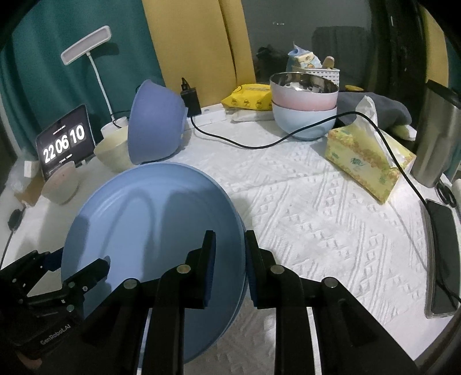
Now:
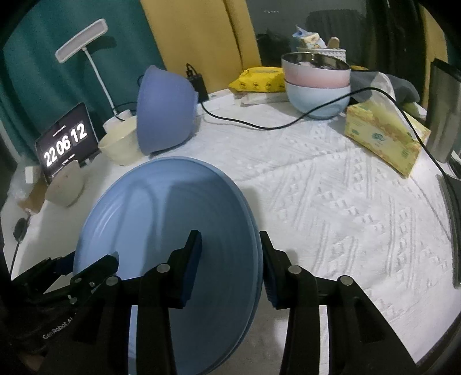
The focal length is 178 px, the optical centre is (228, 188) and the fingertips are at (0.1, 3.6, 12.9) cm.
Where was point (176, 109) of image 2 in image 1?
[166, 123]
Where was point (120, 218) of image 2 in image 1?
[112, 223]
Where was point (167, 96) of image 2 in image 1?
[157, 111]
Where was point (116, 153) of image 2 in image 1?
[110, 159]
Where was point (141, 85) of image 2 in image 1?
[135, 98]
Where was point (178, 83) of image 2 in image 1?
[169, 98]
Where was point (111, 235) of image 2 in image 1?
[102, 239]
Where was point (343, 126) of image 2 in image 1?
[324, 149]
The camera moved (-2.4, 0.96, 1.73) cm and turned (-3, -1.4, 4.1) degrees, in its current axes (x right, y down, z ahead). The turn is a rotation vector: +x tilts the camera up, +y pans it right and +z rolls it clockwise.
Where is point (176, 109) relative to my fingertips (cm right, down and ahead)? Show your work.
In image 1: (166, 123)
Lens distortion: too large to triangulate
Estimated depth: about 23.3 cm
Right of the camera: about -7.5 cm
Down from the camera: about -11.5 cm
Offset = (right, down, depth) - fingertips = (-7.5, -11.5, 23.3) - (0.1, 3.6, 12.9) = (-7.6, -15.1, 10.4) cm
Would closing now pinch that exact spot? no
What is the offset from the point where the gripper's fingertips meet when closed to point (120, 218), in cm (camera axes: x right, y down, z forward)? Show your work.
In image 1: (112, 223)
Lens distortion: too large to triangulate
Estimated depth: about 16.3 cm
Right of the camera: about -11.6 cm
Down from the camera: about 3.3 cm
Offset = (right, down, depth) - fingertips = (-11.6, 3.3, 16.3) - (0.1, 3.6, 12.9) = (-11.7, -0.3, 3.4) cm
Would closing now pinch that exact spot? no
